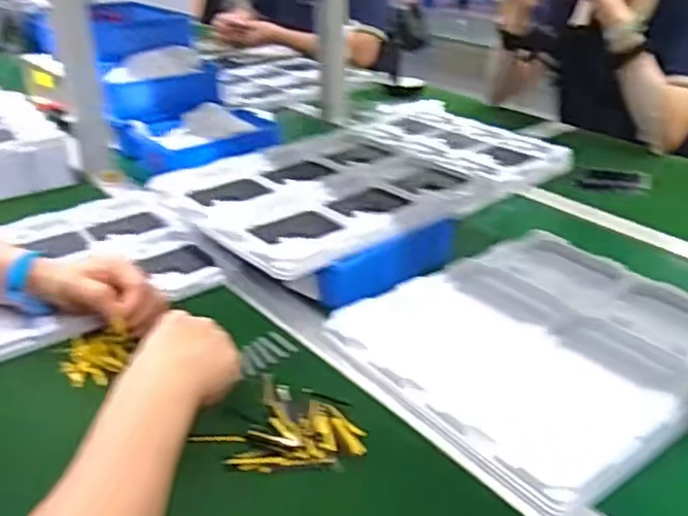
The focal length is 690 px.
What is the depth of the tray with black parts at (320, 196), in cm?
80.2
